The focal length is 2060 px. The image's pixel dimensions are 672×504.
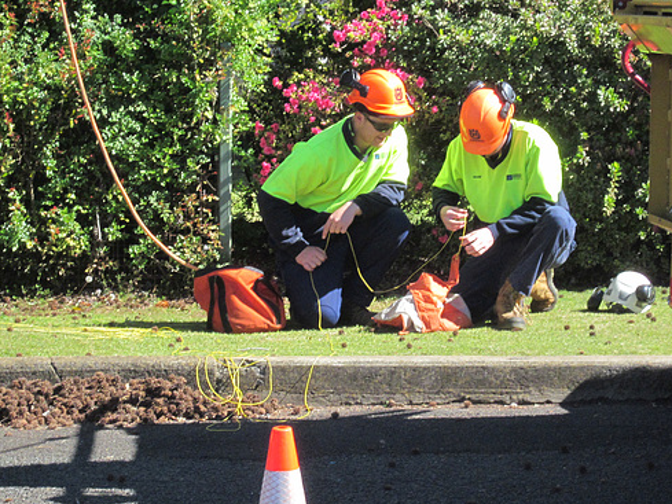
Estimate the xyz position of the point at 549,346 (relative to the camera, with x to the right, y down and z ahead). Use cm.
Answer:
(125, 56, 1214)

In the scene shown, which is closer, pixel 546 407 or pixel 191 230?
pixel 546 407

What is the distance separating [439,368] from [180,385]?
139 cm

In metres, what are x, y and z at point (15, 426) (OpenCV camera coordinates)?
(-1.61, 0.88, 10.38)

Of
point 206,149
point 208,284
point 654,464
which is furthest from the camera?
point 206,149

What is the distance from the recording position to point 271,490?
6719 mm

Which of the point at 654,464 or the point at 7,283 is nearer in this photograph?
the point at 654,464

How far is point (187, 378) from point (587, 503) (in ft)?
11.8

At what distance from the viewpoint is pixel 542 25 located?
51.9 ft

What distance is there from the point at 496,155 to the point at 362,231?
4.66ft

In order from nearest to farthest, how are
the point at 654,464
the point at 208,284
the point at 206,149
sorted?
the point at 654,464 → the point at 208,284 → the point at 206,149

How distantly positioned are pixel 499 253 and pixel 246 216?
225 inches

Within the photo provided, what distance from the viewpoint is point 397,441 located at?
974 cm

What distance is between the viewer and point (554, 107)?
16.1m

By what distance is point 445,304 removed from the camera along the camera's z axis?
13.5m

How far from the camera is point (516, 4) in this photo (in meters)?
16.4

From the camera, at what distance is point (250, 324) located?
44.4 feet

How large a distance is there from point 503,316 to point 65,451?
14.5 feet

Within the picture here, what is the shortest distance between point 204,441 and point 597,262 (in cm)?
747

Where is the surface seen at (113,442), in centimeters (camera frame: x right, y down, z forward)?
(-106, 91, 980)

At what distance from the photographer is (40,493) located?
27.5 feet

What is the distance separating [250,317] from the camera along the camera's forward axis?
1353cm

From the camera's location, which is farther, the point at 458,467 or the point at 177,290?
the point at 177,290
